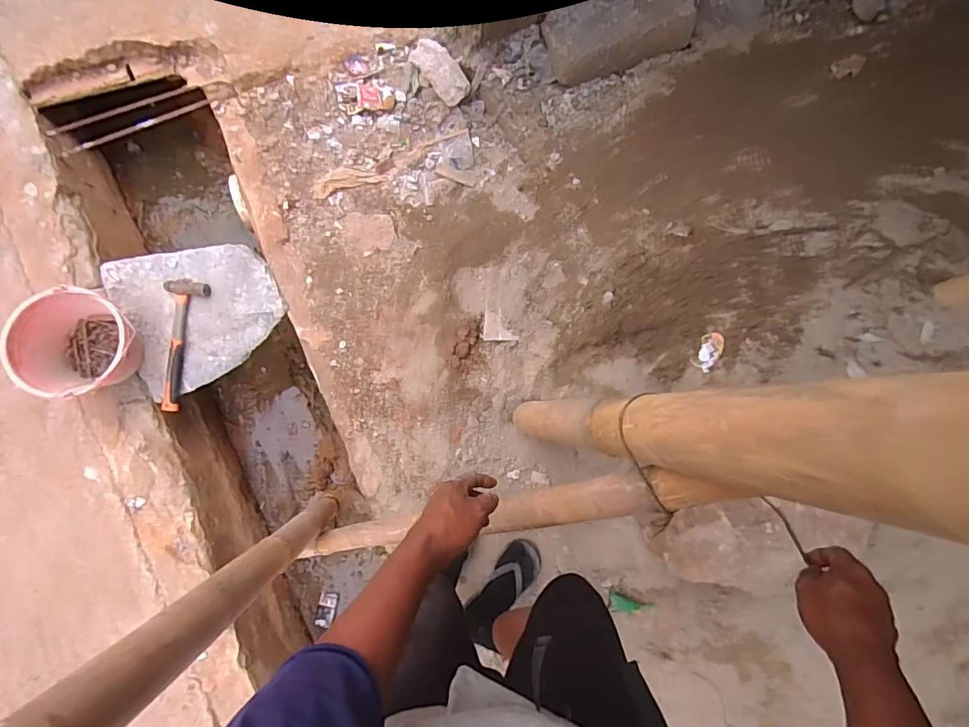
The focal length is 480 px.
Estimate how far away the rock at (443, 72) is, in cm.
137.8
